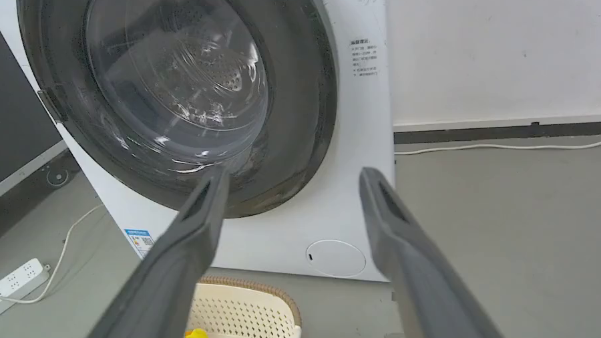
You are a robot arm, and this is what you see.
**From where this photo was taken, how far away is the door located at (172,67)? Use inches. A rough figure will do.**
20 in.

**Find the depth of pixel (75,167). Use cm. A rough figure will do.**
136 cm.

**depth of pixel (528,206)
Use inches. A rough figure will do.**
30 in.

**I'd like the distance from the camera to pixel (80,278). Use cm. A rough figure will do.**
84 cm.

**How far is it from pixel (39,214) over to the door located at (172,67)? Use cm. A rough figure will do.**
104 cm.

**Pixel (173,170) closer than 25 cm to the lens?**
Nope.

